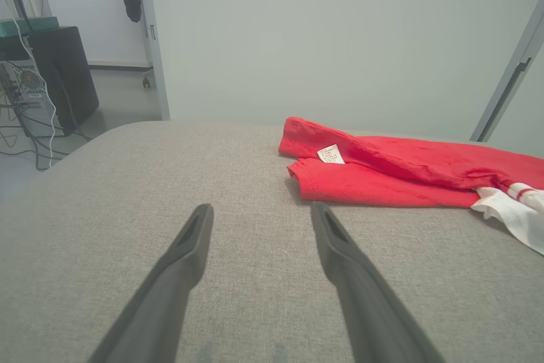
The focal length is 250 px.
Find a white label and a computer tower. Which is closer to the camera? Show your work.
White label: at (330, 154), depth ≈ 31.2 cm
Computer tower: at (57, 46), depth ≈ 109.2 cm
Depths: 31.2 < 109.2
Closer: white label
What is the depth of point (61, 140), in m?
1.205
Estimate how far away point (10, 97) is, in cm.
104.2
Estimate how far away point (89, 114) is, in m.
1.429
